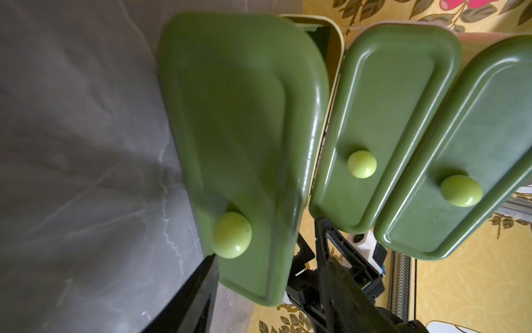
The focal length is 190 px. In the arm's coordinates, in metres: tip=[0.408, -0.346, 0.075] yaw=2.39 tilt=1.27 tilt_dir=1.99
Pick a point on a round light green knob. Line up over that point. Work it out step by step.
Round light green knob: pixel (231, 234)
Going straight down, the gripper lands at: (231, 252)
Error right in the picture ≈ 0.006 m
Error up in the picture ≈ 0.007 m
Picture right, in the arm's axes = (cos(yaw), sin(yaw)) = (cos(2.39), sin(2.39)) = (-0.731, 0.683)
Picture up, in the arm's axes = (-sin(yaw), cos(yaw)) = (-0.683, -0.731)
Move = error right * picture right + error up * picture up = 0.006 * (-0.731, 0.683) + 0.007 * (-0.683, -0.731) = (-0.009, -0.001) m
Target = tip + move = (0.408, -0.346) + (-0.009, -0.001) = (0.399, -0.347) m
Length of the move = sqrt((-0.009)^2 + (-0.001)^2) = 0.009 m
Lined up before moving (within 0.02 m)? 0.009 < 0.02, so yes
